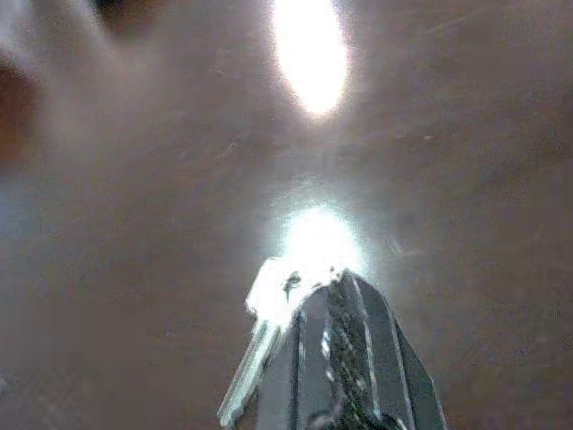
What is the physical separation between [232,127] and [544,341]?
139 mm

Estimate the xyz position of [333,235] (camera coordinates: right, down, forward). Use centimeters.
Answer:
(1.5, 0.7, 13.3)

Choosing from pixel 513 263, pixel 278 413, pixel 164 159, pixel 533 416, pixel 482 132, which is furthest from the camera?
pixel 164 159

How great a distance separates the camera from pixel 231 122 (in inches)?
7.28

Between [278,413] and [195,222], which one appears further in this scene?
[195,222]

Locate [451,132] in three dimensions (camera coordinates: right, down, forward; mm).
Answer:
(57, -29, 143)

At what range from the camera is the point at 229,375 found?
0.379 feet

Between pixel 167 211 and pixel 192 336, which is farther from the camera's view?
pixel 167 211

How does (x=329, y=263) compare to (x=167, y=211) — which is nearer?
(x=329, y=263)

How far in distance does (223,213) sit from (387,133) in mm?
68

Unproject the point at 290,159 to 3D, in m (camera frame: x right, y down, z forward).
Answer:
(0.001, -0.021, 0.159)

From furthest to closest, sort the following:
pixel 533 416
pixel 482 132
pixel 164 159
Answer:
pixel 164 159 → pixel 482 132 → pixel 533 416

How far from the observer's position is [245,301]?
12.8 centimetres

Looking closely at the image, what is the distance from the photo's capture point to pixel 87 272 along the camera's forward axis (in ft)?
0.51

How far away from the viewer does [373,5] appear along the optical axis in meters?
0.21

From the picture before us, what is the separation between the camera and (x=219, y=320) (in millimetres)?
127

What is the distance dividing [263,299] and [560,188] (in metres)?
0.09

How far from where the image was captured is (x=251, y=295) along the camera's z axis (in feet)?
0.42

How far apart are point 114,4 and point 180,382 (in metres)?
0.31

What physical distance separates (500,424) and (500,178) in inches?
2.81

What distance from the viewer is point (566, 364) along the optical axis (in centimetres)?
9.6

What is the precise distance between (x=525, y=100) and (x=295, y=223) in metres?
0.09

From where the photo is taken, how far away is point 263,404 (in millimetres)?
68
